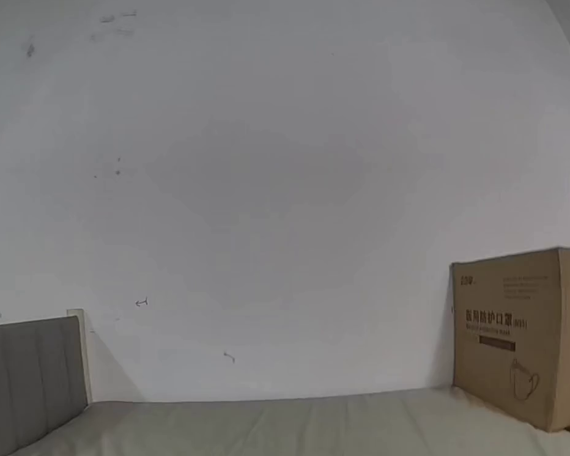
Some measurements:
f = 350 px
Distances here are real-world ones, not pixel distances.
- spatial distance point (317, 167) to point (502, 196): 2.8 feet
- camera range to point (271, 117): 4.6 feet
- point (502, 196) depth (from camera): 4.7 feet
